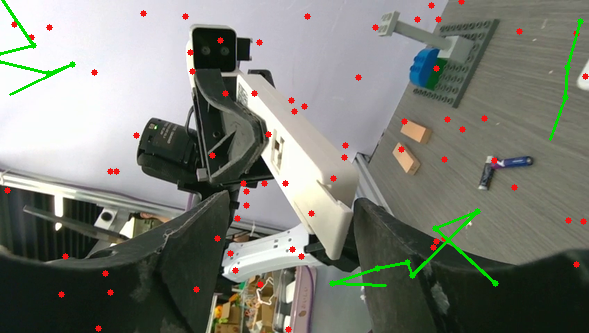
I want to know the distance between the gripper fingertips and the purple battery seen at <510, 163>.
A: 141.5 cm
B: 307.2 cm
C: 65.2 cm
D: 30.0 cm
D
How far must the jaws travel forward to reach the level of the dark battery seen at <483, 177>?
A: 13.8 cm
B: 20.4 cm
A
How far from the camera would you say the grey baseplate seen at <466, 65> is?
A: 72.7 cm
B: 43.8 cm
B
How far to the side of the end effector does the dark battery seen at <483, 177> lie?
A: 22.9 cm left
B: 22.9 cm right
B
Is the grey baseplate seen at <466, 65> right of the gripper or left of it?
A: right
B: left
A
